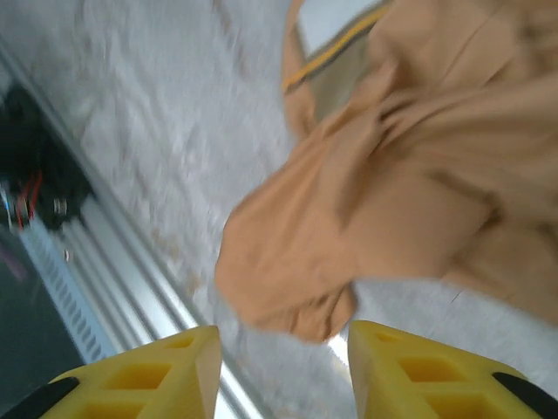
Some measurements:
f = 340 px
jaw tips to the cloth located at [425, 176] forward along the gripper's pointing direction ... 9.5 cm.
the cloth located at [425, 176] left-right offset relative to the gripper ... Right by 7.3 cm.
